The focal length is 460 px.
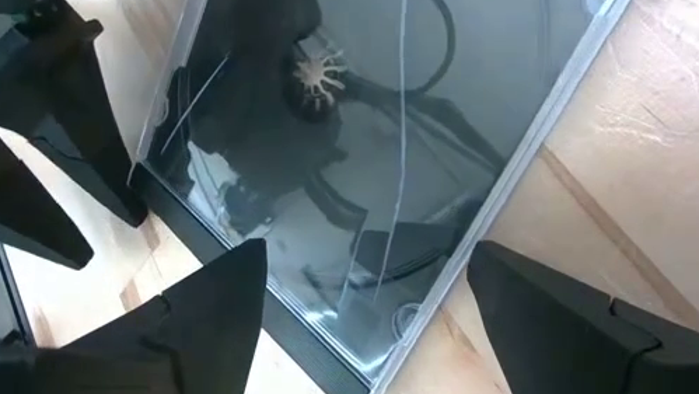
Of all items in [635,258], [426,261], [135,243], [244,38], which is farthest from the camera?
[135,243]

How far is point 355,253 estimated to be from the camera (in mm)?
130

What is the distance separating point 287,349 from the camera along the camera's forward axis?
14.6 cm

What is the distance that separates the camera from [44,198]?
7.11 inches

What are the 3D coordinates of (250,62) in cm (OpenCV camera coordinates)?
(-3.3, -4.5, 14.8)

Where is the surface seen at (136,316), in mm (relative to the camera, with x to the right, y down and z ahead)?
(-32, 18, 67)

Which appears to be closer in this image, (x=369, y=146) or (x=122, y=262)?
(x=369, y=146)

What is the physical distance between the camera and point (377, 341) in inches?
5.04

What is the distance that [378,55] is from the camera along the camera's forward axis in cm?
12.2

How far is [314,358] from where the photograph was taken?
14.1 centimetres

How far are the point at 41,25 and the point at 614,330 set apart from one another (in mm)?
171

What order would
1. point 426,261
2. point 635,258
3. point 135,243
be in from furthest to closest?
1. point 135,243
2. point 426,261
3. point 635,258

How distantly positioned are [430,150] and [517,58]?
0.029 metres

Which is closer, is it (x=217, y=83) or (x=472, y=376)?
(x=472, y=376)

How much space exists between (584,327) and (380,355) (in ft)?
0.228

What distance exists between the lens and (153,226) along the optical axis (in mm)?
183

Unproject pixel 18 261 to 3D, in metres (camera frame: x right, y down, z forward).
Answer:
(-0.195, 0.038, 0.259)

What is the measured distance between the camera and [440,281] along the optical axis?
0.116m

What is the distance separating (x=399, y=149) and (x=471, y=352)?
0.053m

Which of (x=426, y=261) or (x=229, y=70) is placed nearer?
(x=426, y=261)

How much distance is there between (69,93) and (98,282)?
0.312ft

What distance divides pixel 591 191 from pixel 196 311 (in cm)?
8.1

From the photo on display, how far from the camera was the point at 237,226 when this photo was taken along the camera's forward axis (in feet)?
0.512
